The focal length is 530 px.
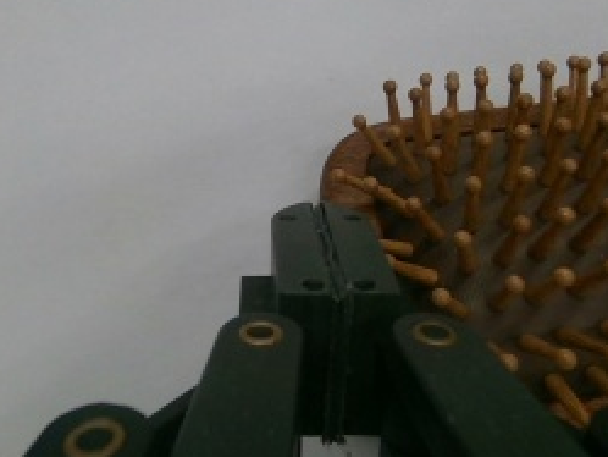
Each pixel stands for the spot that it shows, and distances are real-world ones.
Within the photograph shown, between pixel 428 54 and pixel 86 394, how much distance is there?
14.1 cm

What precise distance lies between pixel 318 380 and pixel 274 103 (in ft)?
0.339

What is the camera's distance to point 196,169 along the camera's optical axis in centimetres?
14.9

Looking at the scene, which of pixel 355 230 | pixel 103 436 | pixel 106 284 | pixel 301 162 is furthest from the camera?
pixel 301 162

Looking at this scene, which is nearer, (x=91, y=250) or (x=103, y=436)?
(x=103, y=436)

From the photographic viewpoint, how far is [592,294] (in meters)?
0.106

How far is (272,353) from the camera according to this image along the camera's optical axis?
6.7 cm

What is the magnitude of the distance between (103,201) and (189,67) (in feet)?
0.184

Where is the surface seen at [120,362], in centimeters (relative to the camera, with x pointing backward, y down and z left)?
(-12.0, 3.1, 4.2)

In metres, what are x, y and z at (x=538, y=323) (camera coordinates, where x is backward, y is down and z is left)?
(-0.102, 0.018, -0.043)

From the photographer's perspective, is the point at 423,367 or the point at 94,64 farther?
the point at 94,64

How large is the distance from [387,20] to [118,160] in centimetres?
10.2

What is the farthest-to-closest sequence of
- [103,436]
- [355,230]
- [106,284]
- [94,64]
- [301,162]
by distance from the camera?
[94,64], [301,162], [106,284], [355,230], [103,436]

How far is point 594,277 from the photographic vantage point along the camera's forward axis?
10.1cm

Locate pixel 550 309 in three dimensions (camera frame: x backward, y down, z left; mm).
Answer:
(-104, 15, -46)

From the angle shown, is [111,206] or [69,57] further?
[69,57]

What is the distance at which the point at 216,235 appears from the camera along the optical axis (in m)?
0.138

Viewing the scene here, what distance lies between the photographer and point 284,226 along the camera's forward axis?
0.096 metres

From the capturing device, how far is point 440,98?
0.165 meters

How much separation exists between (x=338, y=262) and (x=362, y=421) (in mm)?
24

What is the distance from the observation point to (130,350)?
0.399 ft

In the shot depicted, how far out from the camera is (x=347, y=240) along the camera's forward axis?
9.0 cm

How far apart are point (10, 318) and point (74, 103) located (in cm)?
7.2
